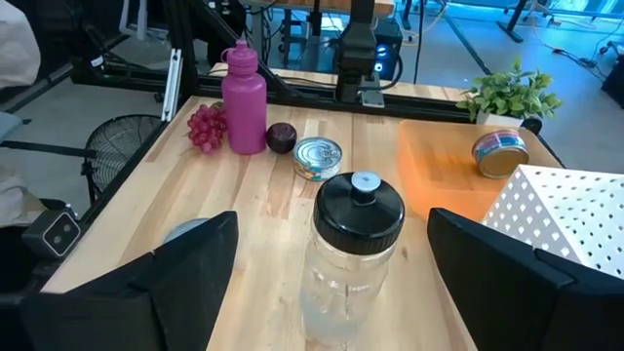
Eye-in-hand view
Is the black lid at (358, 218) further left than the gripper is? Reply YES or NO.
NO.
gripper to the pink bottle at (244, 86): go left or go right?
left
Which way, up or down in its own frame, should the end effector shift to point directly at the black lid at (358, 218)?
down
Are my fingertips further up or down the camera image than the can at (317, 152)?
Down.
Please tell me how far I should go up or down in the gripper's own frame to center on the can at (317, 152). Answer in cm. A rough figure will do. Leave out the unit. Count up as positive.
-11
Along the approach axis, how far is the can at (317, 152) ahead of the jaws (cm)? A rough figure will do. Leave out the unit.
43
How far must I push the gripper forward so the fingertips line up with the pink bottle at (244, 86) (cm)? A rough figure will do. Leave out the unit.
42
